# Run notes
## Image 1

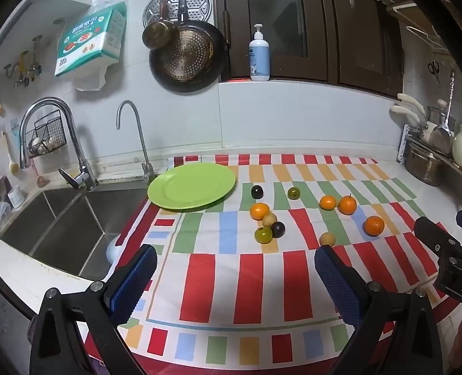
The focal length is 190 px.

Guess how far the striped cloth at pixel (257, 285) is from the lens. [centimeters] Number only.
23.6
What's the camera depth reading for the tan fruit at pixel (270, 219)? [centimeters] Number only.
32.5
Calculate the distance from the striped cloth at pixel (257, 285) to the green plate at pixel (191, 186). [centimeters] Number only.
30.4
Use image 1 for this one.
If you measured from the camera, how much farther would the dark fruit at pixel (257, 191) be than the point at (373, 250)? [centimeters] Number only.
15.7
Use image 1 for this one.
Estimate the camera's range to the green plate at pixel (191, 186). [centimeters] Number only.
47.1
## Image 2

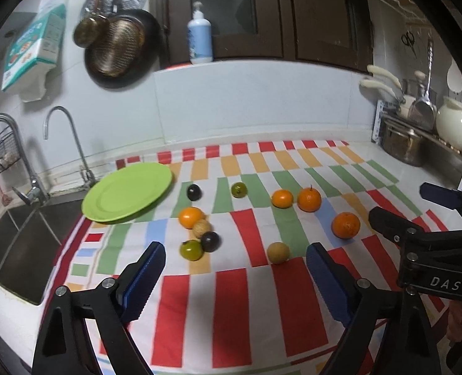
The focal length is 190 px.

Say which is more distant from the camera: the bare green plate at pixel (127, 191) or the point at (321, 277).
bare green plate at pixel (127, 191)
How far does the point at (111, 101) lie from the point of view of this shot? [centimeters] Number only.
41.1
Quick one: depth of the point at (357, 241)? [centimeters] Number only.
22.4
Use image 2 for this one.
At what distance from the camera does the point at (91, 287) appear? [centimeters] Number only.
18.5
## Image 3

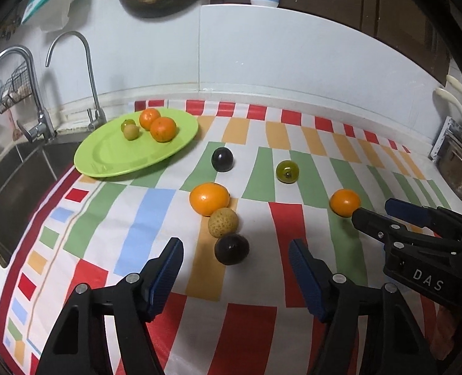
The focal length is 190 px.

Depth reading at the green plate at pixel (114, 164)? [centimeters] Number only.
23.3
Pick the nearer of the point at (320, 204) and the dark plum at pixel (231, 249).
dark plum at pixel (231, 249)
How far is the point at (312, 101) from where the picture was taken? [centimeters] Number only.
36.2
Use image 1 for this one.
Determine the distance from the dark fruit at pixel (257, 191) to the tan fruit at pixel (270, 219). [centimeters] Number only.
9.5
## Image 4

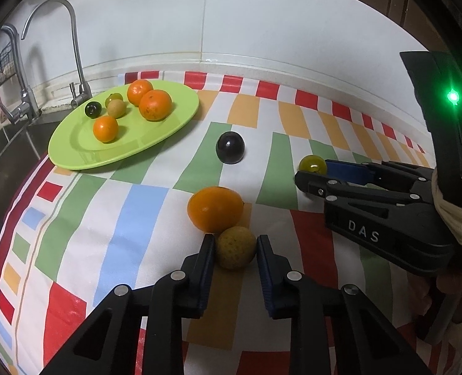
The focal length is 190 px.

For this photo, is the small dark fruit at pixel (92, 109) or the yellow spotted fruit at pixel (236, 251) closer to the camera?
yellow spotted fruit
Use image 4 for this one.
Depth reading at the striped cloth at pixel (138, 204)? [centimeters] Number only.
14.2
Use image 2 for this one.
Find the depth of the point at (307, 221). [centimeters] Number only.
27.2
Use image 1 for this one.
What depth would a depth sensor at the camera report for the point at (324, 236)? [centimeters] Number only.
27.7
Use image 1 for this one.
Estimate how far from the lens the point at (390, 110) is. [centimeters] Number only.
48.4
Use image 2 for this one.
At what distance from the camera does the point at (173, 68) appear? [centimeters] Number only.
40.1
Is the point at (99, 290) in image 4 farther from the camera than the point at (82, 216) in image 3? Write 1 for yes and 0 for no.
0
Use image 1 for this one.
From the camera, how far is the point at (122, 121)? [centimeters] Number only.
54.5
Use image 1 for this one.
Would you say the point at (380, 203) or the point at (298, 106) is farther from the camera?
point at (298, 106)
